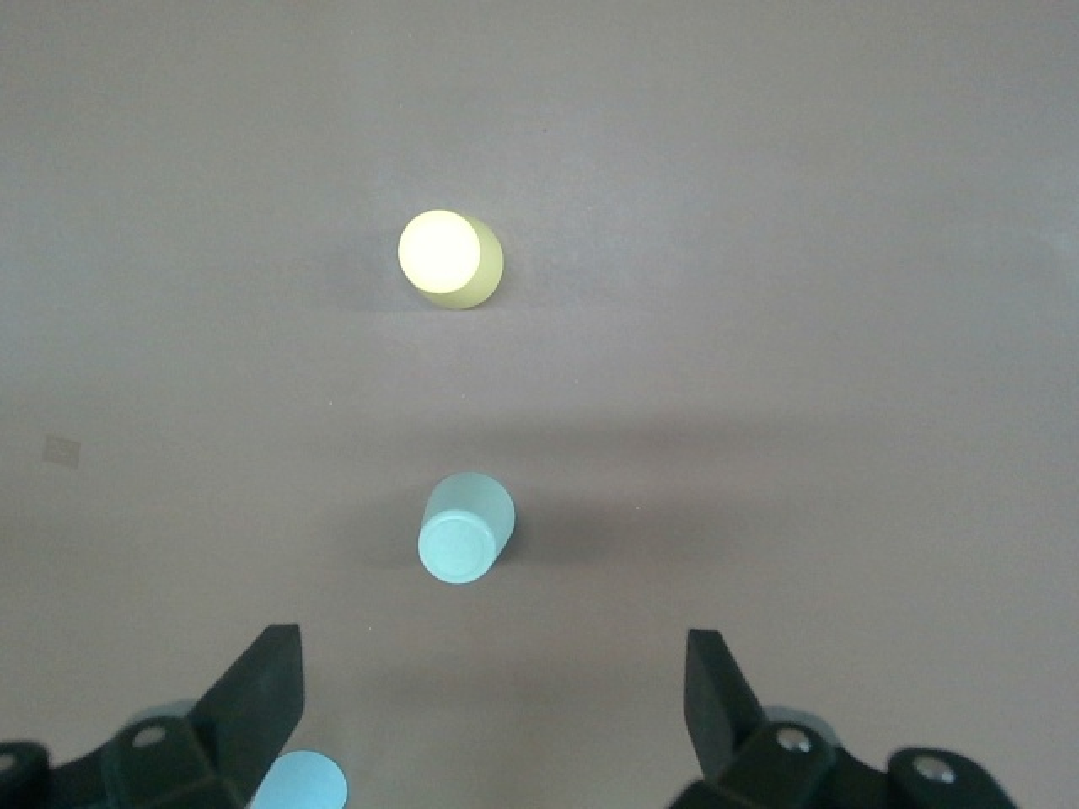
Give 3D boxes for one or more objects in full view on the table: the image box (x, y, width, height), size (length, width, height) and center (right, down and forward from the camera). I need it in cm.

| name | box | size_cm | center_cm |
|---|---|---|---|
| light blue cup | [418, 472, 98, 113] | [6.7, 6.4, 8.1] | [-5.4, 9.3, 51.2] |

